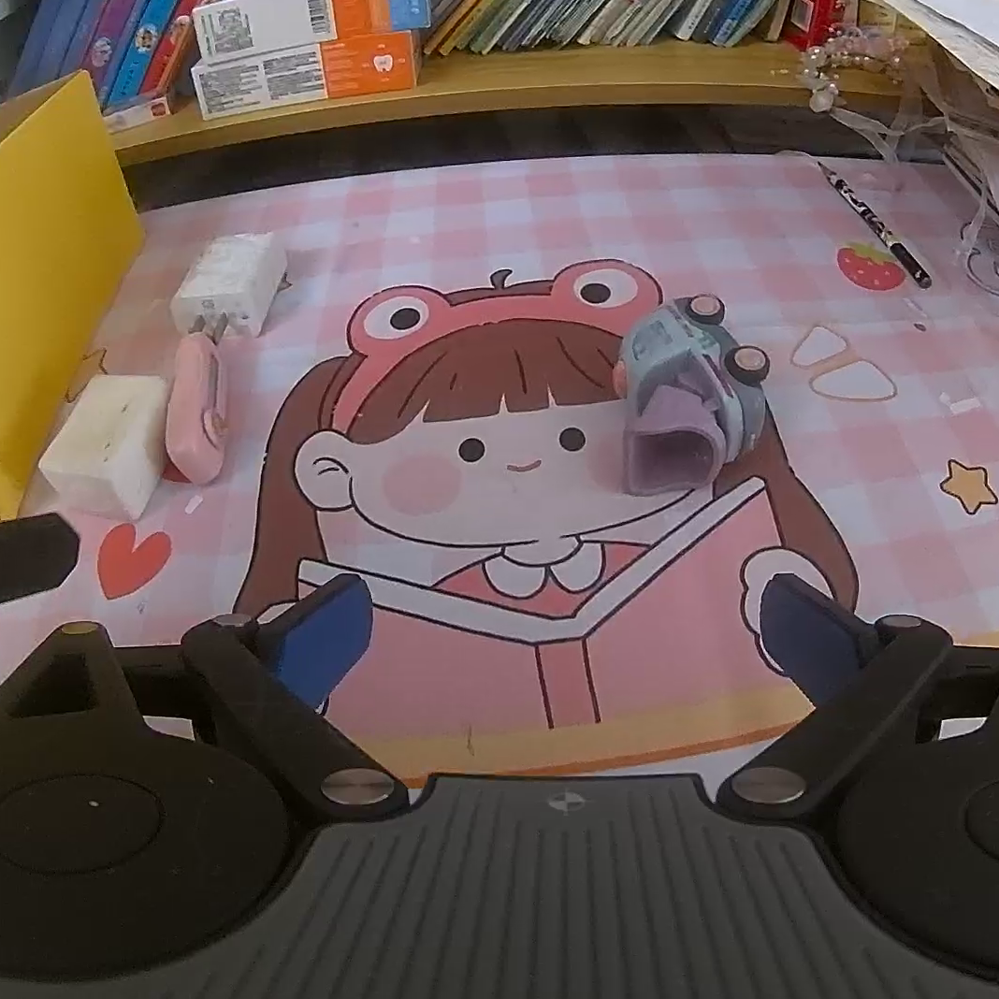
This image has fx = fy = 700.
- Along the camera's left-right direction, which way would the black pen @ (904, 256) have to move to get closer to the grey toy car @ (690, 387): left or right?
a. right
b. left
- b
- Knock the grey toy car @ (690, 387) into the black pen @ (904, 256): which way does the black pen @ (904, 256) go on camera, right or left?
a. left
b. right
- b
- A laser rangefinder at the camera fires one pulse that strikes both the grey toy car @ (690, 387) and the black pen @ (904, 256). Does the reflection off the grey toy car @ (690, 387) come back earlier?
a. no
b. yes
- b
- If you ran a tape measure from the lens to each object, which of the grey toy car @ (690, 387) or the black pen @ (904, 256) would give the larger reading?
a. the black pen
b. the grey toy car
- a
